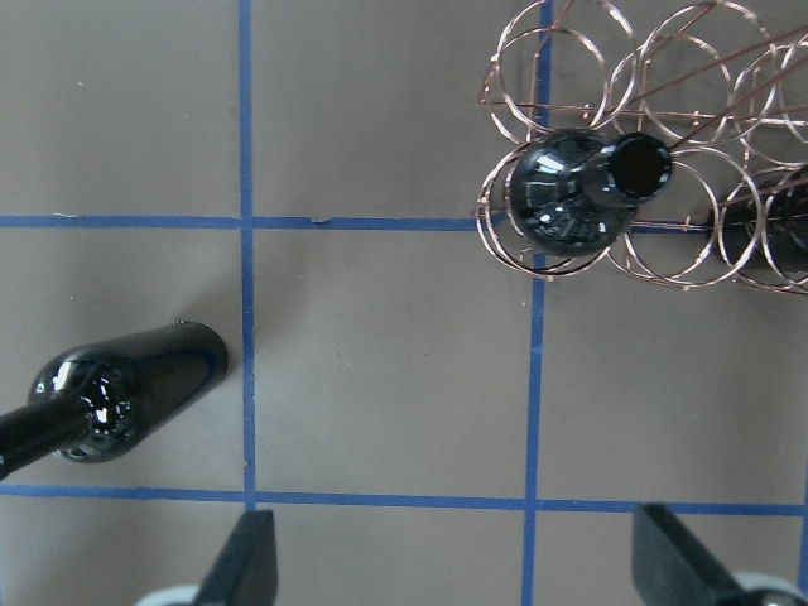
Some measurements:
Horizontally, the bottle seen at column 105, row 394 is offset from the gripper to the left.
Moving straight along its axis, the tool tip reaches the level of the bottle seen at column 105, row 394 after 17.8 centimetres.
